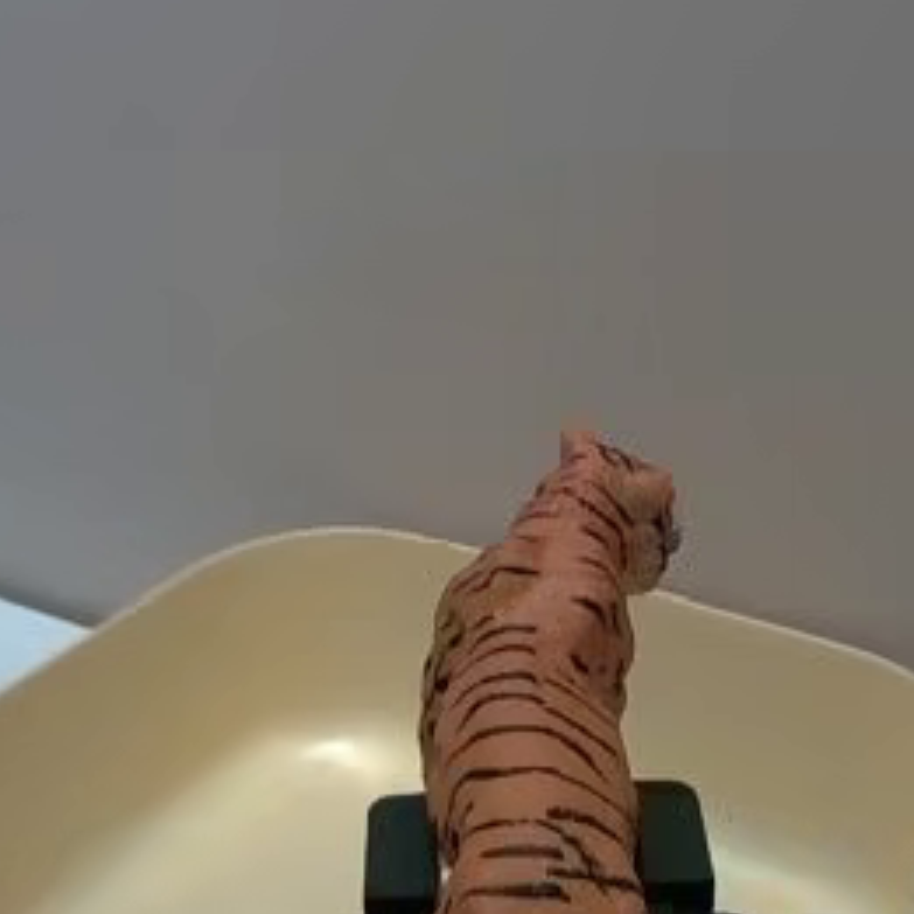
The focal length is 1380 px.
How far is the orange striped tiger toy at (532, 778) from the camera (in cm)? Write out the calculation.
Real span ≈ 2.5 cm
Opposite edges: (420, 773), (630, 783)
Apparent span = √((630 - 420)² + (783 - 773)²) = 210 px
Distance = focal length × real span / apparent span = 1380 × 2.5 / 210 = 16.4 cm
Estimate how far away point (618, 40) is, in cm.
32.7
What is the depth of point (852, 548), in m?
0.366
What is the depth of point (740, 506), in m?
0.377
